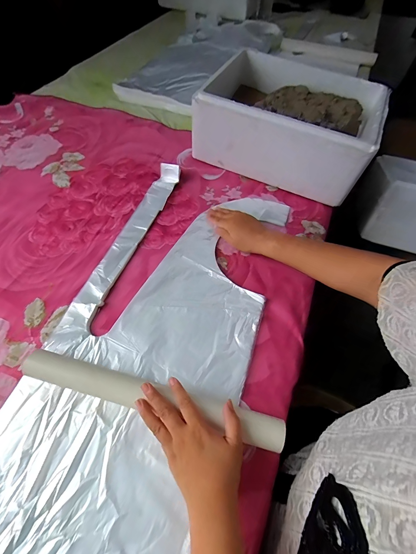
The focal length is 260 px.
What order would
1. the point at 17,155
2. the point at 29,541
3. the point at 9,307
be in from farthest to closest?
the point at 17,155, the point at 9,307, the point at 29,541

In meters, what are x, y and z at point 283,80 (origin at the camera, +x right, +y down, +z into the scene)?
(0.193, -0.502, 0.663)

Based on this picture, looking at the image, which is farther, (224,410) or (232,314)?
(232,314)

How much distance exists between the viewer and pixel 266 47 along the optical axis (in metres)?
0.976

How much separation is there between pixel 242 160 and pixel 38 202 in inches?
18.08

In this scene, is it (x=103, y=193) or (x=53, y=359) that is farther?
(x=103, y=193)

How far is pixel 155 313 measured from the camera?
1.446 ft

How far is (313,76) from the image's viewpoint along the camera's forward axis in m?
0.619

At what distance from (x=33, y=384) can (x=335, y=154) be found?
25.04 inches

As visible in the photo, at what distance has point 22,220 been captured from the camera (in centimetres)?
53.5

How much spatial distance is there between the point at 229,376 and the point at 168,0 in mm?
1508

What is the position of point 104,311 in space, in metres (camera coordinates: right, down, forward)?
(-0.179, 0.059, 0.446)

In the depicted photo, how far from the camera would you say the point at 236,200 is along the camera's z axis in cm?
57.7

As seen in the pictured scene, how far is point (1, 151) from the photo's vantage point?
0.642 meters

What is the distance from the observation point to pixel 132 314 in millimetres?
438

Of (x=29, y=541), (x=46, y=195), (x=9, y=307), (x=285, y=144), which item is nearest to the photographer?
(x=29, y=541)

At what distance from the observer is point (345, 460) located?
0.828 feet

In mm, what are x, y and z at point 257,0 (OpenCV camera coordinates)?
(200, -1124, 1053)

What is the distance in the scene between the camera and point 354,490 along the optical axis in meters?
0.214

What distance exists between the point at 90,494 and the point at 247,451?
0.662 feet

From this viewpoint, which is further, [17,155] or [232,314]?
[17,155]

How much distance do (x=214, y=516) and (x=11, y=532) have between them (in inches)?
9.47

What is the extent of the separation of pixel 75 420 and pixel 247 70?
2.703 ft
